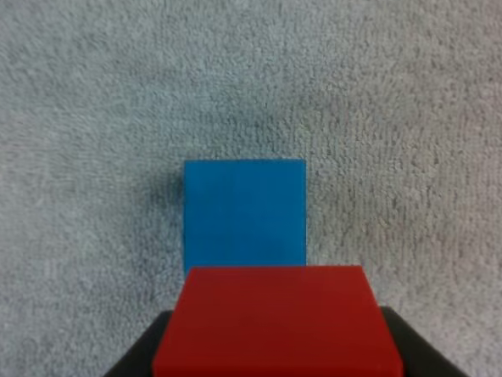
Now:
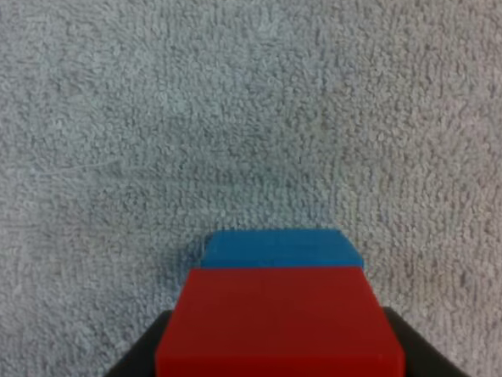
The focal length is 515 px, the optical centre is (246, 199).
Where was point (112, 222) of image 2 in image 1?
[116, 150]
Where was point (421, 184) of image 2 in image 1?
[361, 125]
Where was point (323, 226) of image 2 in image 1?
[284, 158]
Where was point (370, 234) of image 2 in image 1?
[320, 165]
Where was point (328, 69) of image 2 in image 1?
[288, 34]
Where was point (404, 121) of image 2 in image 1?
[347, 76]
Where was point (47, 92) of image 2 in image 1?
[70, 49]
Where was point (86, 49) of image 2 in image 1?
[101, 17]
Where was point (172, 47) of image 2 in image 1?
[167, 16]
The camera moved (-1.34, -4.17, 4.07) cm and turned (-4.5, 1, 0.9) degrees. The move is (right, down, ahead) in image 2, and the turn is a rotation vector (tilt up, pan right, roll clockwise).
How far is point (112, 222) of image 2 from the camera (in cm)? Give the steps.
Match in image 1: (116, 150)
Lens distortion: small
Without the rotation = (116, 150) rotated by (4.5, -1, -0.9) degrees = (104, 111)
Parallax in y = 111 - 222 = -111 px
Pixels from centre = 111 - 199 = -88 px
Depth = (focal length * move down - pixels from centre * move ahead) / parallax = (515 * (-4.17) - (-88) * 4.07) / (-111) = (-2147.55 - (-358.16)) / (-111) = -1789.39 / (-111) = 16.1 cm
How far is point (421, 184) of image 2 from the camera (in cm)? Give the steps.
Match in image 1: (361, 125)
Lens distortion: small
Without the rotation = (361, 125) rotated by (4.5, -1, -0.9) degrees = (352, 82)
Parallax in y = 82 - 184 = -102 px
Pixels from centre = 82 - 199 = -117 px
Depth = (focal length * move down - pixels from centre * move ahead) / parallax = (515 * (-4.17) - (-117) * 4.07) / (-102) = (-2147.55 - (-476.19)) / (-102) = -1671.36 / (-102) = 16.4 cm
